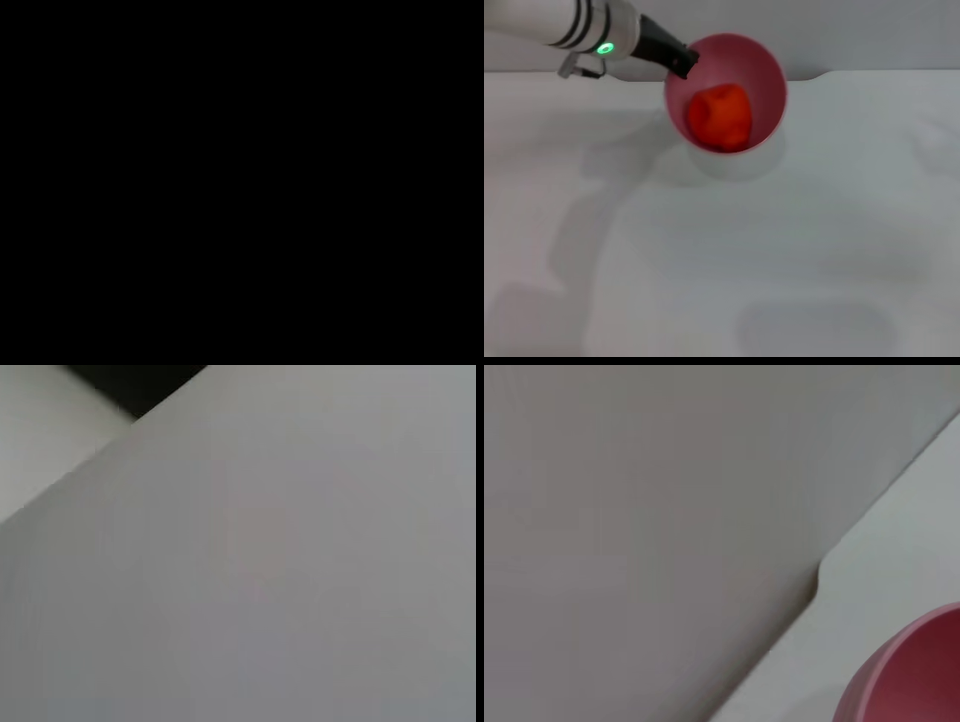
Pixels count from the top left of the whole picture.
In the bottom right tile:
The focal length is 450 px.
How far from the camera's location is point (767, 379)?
1.002 feet

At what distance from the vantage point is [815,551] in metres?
0.47

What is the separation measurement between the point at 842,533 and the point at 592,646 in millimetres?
311

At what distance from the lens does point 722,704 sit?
38.3 centimetres

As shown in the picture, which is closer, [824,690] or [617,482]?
[617,482]

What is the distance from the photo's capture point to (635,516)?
0.887 ft

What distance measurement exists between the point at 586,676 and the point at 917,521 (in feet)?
1.23

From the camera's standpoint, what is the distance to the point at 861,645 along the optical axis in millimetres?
396

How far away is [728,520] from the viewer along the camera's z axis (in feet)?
1.12

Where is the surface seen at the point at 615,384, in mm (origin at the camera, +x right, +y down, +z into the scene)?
(-50, -80, 225)

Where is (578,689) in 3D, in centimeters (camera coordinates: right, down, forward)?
(-9.0, 9.3, 29.6)

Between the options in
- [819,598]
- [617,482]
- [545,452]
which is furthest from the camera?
[819,598]

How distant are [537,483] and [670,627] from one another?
0.16 meters

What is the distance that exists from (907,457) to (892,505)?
0.08 m

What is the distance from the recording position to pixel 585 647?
0.936ft

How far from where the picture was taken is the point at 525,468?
21.0 cm

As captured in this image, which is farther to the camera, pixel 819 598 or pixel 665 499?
pixel 819 598
